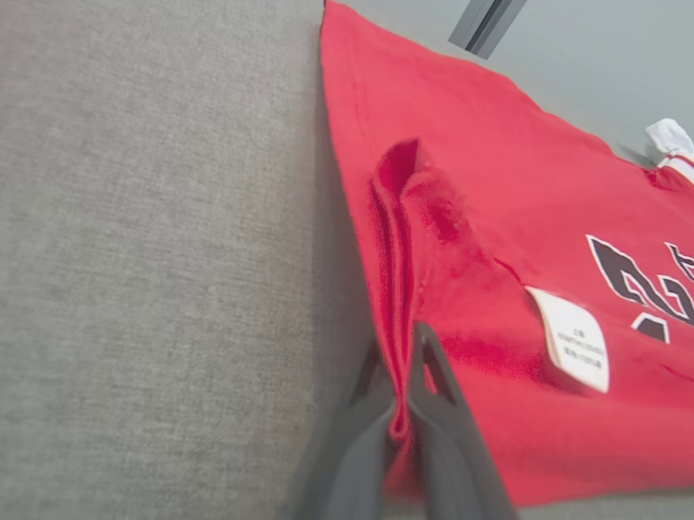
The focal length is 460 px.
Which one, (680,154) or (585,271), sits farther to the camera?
(680,154)

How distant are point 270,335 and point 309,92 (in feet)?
0.371

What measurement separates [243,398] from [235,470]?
16 mm

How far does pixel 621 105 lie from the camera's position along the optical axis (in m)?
0.678

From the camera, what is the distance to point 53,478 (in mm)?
92

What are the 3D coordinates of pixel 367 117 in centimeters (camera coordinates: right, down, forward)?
(0.8, -5.8, 19.1)

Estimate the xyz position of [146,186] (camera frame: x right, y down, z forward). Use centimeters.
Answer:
(-5.6, -2.0, 13.7)

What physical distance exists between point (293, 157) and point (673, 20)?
68.7cm

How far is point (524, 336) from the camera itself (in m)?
0.131

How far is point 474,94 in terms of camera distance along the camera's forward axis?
0.804 feet

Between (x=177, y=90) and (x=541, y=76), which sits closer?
(x=177, y=90)

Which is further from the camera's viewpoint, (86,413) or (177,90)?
(177,90)

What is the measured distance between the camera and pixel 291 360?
0.403ft

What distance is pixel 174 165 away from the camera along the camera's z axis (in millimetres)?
145

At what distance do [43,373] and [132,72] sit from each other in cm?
10.5

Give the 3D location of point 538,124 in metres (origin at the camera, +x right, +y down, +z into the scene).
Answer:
(0.110, -0.078, 0.258)

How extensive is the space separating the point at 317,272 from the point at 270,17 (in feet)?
0.488

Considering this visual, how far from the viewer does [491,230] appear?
16.8 cm

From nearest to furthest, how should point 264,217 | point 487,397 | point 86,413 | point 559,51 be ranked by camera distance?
1. point 86,413
2. point 487,397
3. point 264,217
4. point 559,51

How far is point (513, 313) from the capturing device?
0.135m

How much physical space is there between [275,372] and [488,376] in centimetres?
5.9

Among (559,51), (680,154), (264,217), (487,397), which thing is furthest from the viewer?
(559,51)

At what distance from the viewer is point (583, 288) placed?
6.99 inches
